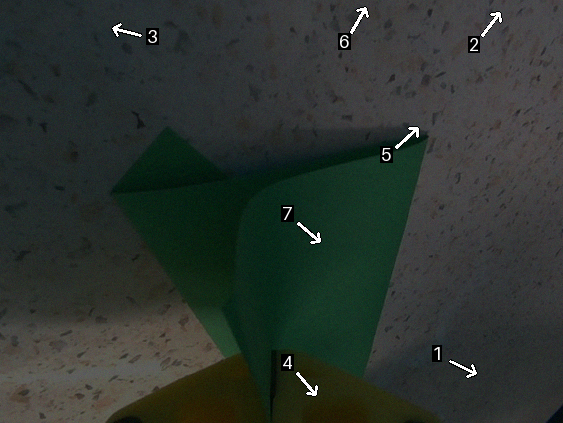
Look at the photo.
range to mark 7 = 106 millimetres
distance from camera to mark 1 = 257 millimetres
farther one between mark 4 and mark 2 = Mark 2
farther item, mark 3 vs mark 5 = Mark 5
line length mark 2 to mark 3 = 93 millimetres
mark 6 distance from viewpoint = 85 millimetres
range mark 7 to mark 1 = 208 millimetres
